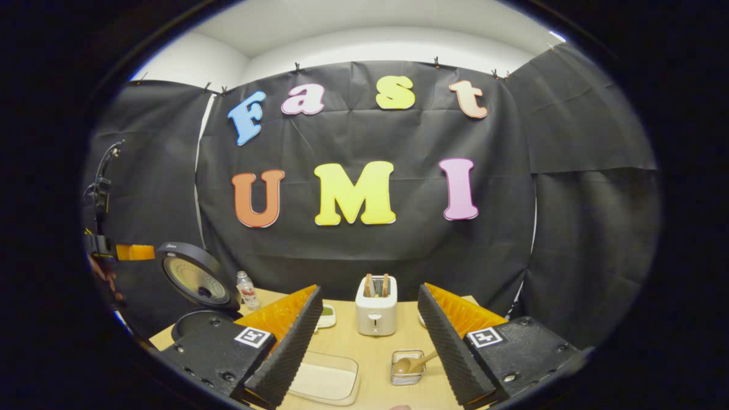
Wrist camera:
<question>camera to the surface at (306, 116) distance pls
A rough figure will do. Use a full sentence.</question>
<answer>The z-distance from the camera to the surface at (306, 116) is 34in.</answer>
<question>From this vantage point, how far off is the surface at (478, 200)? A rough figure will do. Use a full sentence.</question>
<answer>The surface at (478, 200) is at a depth of 32in.</answer>
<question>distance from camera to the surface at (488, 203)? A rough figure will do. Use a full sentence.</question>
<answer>The camera is separated from the surface at (488, 203) by 31in.</answer>
